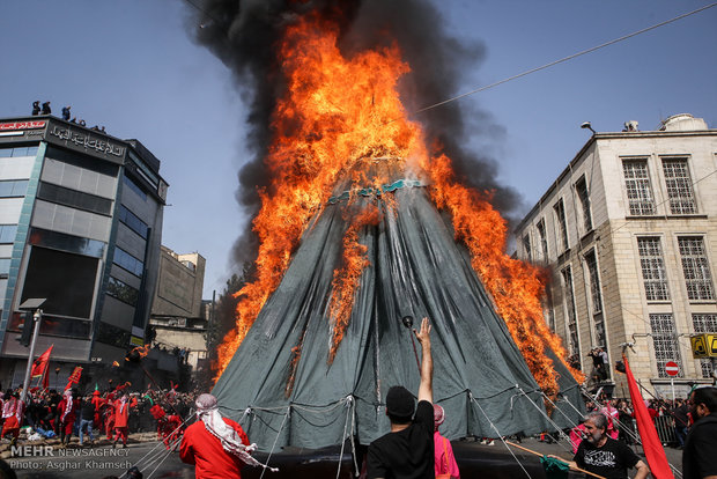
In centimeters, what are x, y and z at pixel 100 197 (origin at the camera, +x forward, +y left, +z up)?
(3397, 1948, 318)

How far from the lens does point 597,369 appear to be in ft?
75.4

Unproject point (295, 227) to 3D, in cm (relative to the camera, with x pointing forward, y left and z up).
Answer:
(996, 139, 27)

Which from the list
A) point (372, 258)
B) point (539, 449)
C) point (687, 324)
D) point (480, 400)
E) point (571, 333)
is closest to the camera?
point (480, 400)

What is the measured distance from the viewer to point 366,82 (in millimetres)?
11031

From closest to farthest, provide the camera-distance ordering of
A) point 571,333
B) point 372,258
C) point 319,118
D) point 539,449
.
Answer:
1. point 372,258
2. point 319,118
3. point 539,449
4. point 571,333

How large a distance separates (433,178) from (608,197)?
1835cm

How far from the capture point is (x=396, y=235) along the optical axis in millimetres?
8961

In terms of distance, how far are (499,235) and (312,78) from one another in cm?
583

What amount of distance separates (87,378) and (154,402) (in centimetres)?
1463

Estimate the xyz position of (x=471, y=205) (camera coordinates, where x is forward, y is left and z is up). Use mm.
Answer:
(10055, -2515, 761)

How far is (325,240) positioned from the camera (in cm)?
912

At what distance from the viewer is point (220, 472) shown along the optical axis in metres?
4.16

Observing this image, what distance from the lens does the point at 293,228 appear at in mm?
9953

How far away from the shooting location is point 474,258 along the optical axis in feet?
30.8

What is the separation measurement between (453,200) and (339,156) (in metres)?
2.82

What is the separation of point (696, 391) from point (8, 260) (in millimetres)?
36354

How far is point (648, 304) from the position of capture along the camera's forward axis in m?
22.5

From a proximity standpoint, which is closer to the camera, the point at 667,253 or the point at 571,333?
the point at 667,253

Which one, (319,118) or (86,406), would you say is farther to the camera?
(86,406)

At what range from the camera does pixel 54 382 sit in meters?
28.8

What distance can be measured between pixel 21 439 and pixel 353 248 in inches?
561
